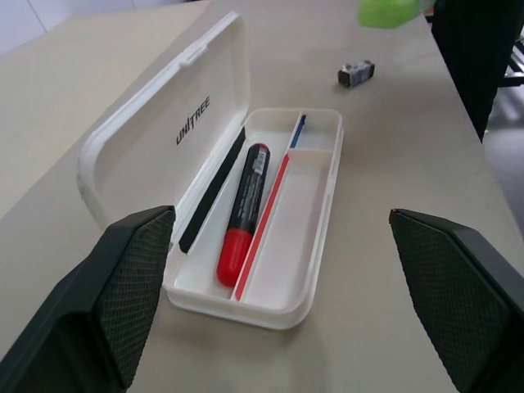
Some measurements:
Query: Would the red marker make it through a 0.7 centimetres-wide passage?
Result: No
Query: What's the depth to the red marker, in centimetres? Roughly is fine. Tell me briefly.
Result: About 22 centimetres.
